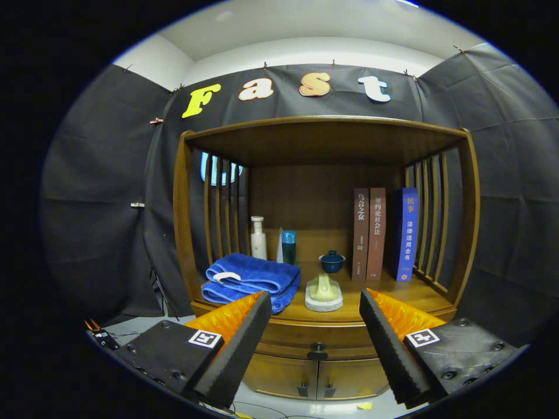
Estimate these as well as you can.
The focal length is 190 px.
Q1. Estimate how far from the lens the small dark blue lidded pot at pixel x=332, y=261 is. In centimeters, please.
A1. Roughly 47.7cm

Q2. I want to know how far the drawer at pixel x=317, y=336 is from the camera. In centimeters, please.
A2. Roughly 25.8cm

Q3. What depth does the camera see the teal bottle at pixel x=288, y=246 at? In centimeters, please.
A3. Roughly 49.8cm

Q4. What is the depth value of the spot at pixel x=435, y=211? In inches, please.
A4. Roughly 12.8in

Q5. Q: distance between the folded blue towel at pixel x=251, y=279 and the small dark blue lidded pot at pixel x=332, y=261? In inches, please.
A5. Roughly 9.2in

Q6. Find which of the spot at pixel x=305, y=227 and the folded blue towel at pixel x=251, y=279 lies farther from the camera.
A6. The spot at pixel x=305, y=227

